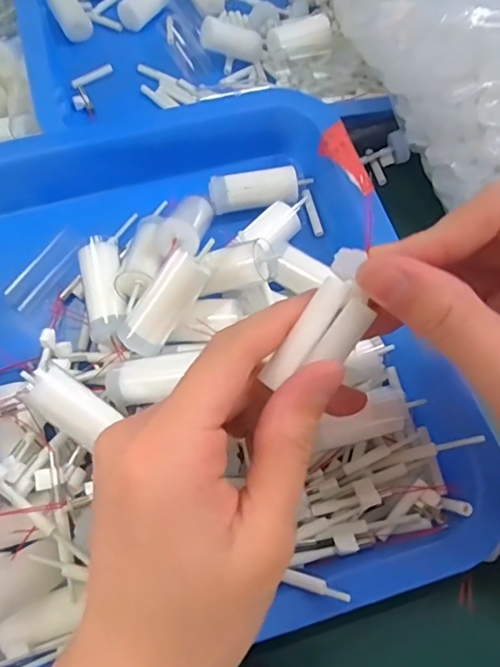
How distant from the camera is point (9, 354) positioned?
0.27 metres

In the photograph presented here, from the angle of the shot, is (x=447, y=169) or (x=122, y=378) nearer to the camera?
(x=122, y=378)

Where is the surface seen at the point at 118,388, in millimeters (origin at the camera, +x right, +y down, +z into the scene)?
(-58, 24, 228)

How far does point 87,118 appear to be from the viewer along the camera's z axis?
33.1cm

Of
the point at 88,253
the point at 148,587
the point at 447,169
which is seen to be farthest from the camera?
the point at 447,169

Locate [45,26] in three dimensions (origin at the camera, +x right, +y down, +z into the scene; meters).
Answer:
(-0.144, -0.216, 0.362)

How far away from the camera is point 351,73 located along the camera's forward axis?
36.1 centimetres

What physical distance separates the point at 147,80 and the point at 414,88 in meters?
0.18

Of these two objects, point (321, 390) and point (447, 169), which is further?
point (447, 169)

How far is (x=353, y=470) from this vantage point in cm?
22.6

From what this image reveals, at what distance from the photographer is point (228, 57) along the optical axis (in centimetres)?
36.3

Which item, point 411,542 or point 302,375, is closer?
point 302,375

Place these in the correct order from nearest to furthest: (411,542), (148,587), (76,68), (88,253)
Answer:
(148,587) → (411,542) → (88,253) → (76,68)

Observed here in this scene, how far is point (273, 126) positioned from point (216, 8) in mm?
156

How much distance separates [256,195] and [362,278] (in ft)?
0.50

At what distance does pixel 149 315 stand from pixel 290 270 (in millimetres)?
74

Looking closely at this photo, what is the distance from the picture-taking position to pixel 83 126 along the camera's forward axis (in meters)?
0.32

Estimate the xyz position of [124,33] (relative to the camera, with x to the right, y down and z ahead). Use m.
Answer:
(-0.091, -0.219, 0.375)

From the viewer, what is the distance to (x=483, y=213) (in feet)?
0.49

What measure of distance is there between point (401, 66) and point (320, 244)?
0.369 feet

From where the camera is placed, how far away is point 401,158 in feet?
1.10

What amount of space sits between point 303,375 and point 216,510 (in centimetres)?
4.5

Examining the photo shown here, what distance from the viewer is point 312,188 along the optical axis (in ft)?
0.98
